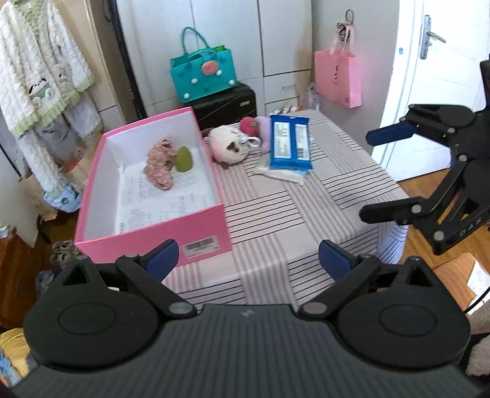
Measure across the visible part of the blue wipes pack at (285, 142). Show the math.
Real size ≈ 7.5 cm
Edges: (271, 142), (310, 143)
Size in pixels = √((310 − 271)² + (143 − 142)²) = 39 px
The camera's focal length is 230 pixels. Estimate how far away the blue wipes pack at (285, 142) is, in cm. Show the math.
Distance from the camera = focal length × real size / size in pixels = 230 × 7.5 / 39 = 44.2 cm
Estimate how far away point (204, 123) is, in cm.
102.1
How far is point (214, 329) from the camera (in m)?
0.047
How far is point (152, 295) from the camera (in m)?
0.061
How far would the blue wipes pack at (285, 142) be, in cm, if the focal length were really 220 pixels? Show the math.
Distance from the camera = focal length × real size / size in pixels = 220 × 7.5 / 39 = 42.3 cm
